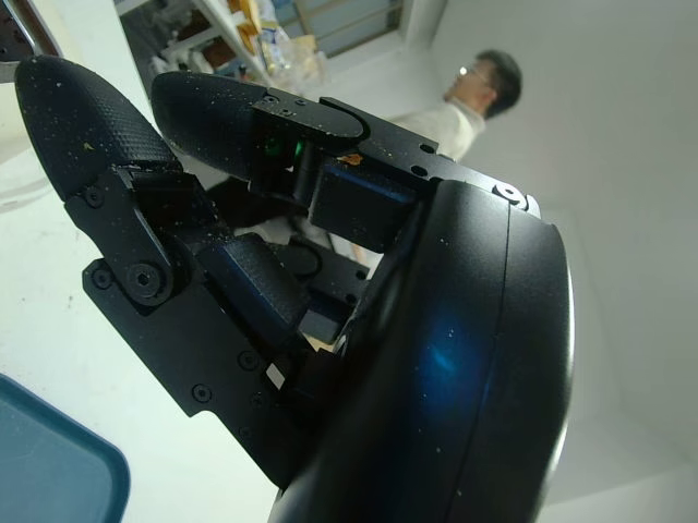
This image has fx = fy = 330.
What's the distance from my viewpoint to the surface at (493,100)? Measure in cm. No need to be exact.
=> Close to 121 cm.
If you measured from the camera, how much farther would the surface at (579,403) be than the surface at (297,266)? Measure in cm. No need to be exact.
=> 193 cm.
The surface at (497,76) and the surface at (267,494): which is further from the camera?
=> I'd go with the surface at (497,76).
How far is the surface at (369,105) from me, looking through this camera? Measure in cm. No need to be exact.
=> The surface at (369,105) sits about 366 cm away.
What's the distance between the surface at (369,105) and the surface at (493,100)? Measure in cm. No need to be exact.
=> Just about 270 cm.
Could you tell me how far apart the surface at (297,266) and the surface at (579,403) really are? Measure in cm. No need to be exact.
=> Somewhere around 264 cm.
